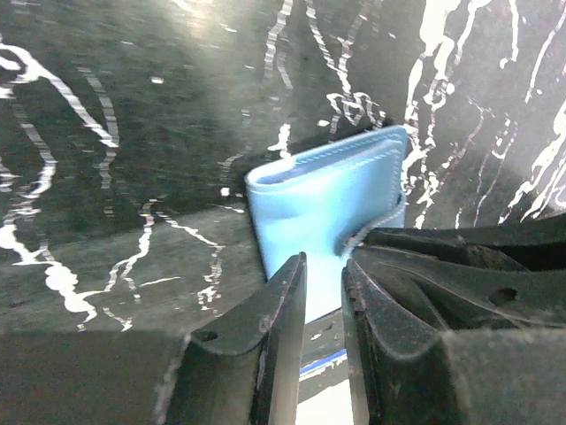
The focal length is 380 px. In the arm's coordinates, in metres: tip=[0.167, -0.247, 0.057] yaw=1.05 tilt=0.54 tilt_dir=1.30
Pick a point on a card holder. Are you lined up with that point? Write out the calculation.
Card holder: pixel (325, 194)
Going straight down, the gripper lands at: (284, 211)
Offset right in the picture ≈ 0.019 m
Offset up in the picture ≈ 0.004 m
Picture right, in the arm's axes = (cos(yaw), sin(yaw)) = (cos(1.05), sin(1.05)) = (0.498, 0.867)
Picture up, in the arm's axes = (-sin(yaw), cos(yaw)) = (-0.867, 0.498)
Move = offset right × picture right + offset up × picture up = 0.019 × (0.498, 0.867) + 0.004 × (-0.867, 0.498) = (0.006, 0.018) m
New position = tip + move = (0.167, -0.247) + (0.006, 0.018) = (0.173, -0.229) m
Length of the move = √(0.006² + 0.018²) = 0.019 m
Lined up (within 0.02 m)? 0.019 < 0.02, so yes
